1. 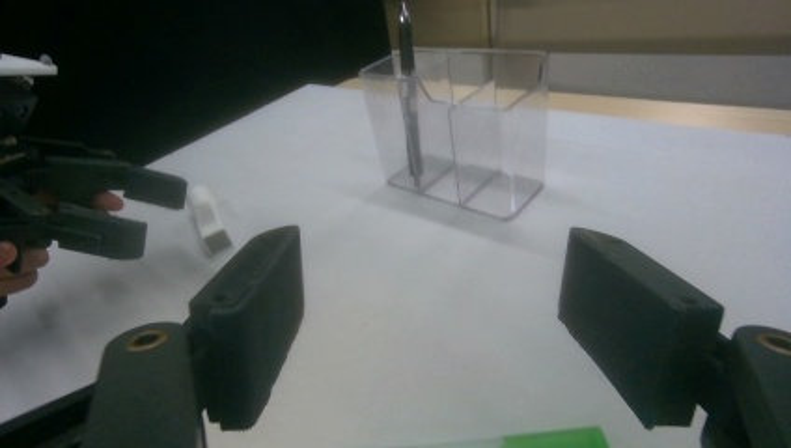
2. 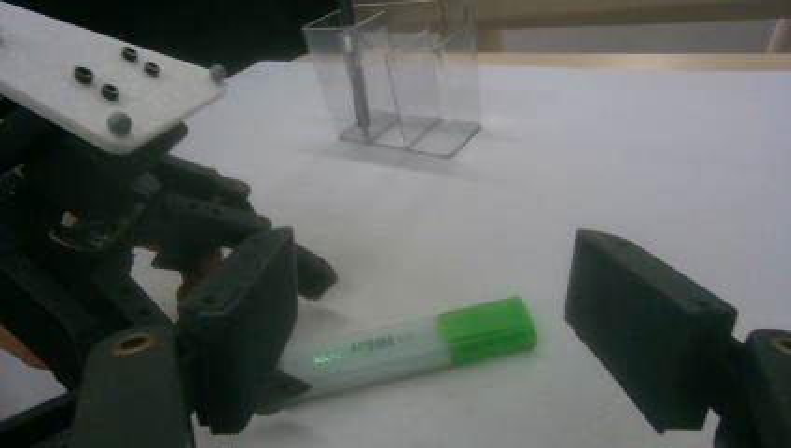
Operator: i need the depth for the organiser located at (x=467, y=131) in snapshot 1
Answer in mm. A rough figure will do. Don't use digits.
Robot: Two hundred seventy-two millimetres.
